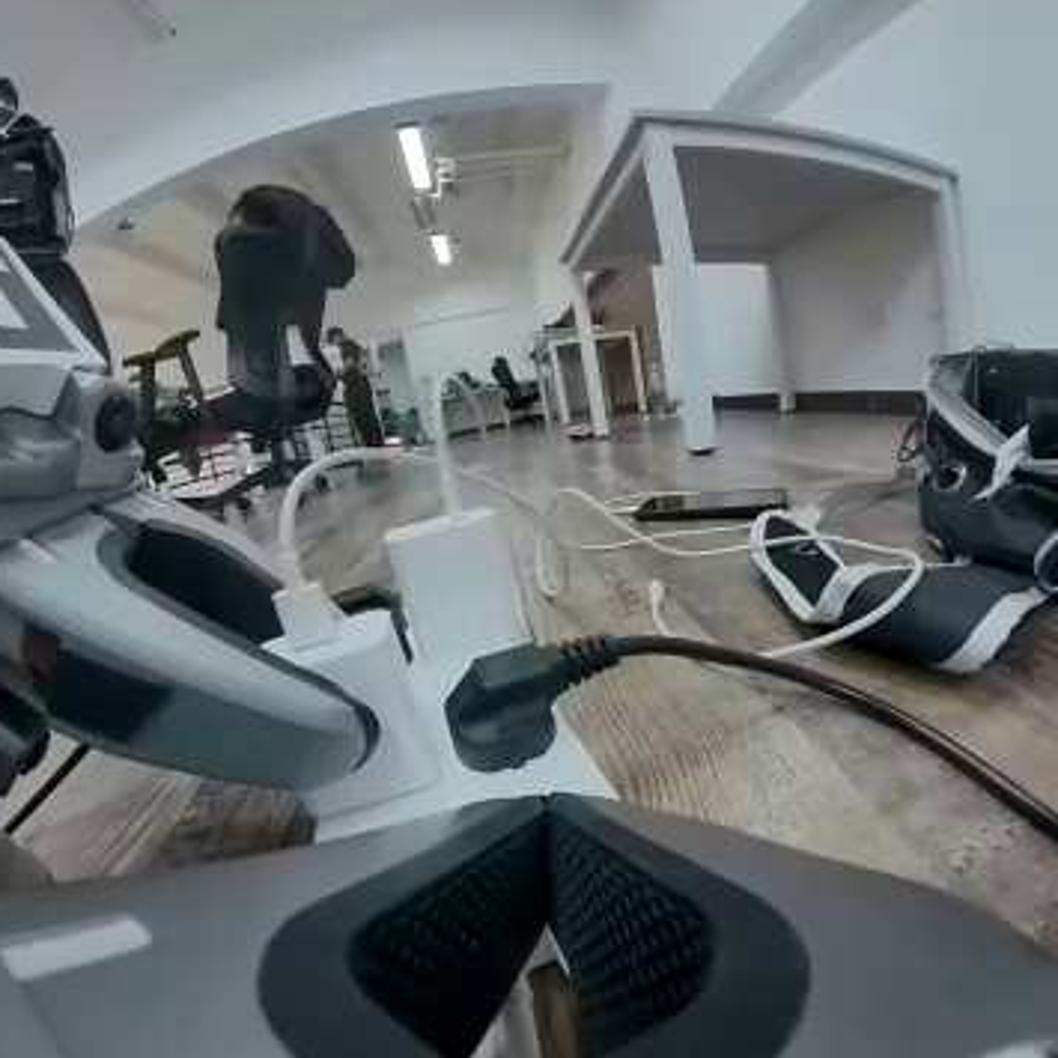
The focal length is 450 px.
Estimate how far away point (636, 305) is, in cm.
336.1
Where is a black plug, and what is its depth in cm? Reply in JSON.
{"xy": [502, 716], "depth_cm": 13.5}
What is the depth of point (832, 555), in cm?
28.3
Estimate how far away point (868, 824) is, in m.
0.117
